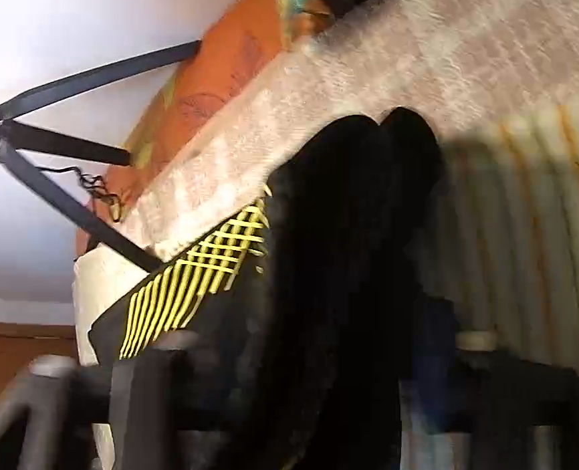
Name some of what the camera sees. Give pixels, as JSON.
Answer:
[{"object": "pants", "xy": [350, 271]}]

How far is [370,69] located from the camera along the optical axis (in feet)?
0.45

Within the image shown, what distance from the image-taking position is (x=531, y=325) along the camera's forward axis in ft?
0.30

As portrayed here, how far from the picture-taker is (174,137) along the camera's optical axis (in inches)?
10.75

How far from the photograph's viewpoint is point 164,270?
258 millimetres

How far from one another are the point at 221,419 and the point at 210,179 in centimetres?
16.7

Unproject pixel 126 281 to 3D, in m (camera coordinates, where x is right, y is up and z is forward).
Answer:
(-0.136, -0.043, 0.325)

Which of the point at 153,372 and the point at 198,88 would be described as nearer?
the point at 153,372

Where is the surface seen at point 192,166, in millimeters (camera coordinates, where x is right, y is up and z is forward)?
(-58, 40, 238)

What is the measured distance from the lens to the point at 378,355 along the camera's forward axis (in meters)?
0.09

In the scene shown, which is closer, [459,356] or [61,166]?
[459,356]

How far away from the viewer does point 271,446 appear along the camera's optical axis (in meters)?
0.07

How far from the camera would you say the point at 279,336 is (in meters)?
0.08

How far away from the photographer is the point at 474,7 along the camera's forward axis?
103mm

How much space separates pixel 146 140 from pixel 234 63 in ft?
0.45

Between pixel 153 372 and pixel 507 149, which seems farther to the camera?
pixel 507 149

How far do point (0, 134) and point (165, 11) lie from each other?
0.462 feet

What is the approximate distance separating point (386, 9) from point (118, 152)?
0.971 feet
